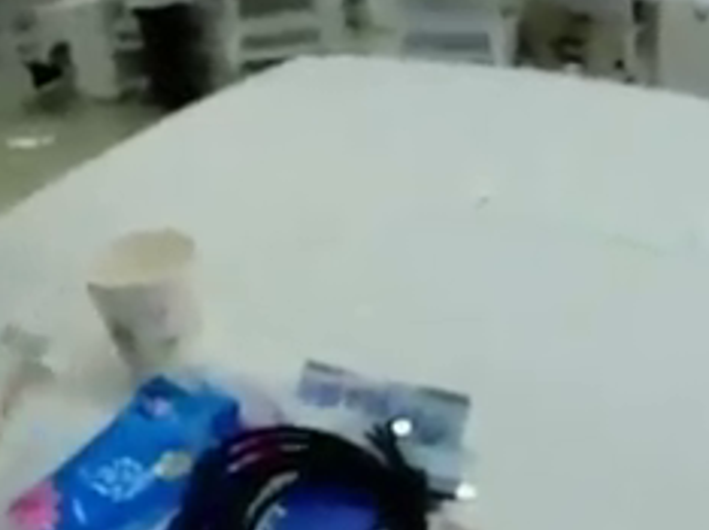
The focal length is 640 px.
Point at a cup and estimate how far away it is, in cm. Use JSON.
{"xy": [146, 343], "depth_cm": 37.6}
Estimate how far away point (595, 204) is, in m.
0.548
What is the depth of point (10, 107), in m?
4.080
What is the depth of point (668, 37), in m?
2.400
